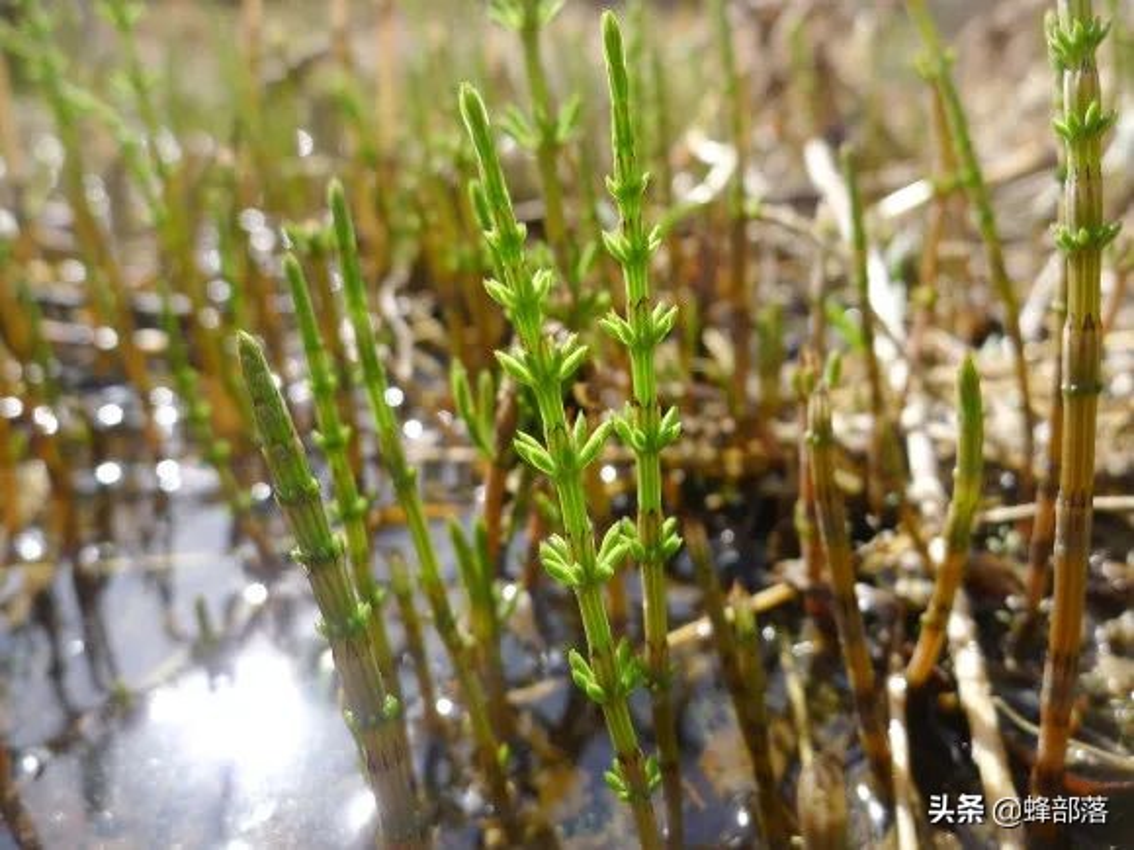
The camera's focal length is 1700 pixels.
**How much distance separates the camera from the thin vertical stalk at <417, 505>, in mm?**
351

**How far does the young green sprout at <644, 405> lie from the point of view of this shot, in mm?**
281

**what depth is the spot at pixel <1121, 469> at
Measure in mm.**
441

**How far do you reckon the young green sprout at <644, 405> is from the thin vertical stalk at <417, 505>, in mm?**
85

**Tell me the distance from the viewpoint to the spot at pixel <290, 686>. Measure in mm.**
417

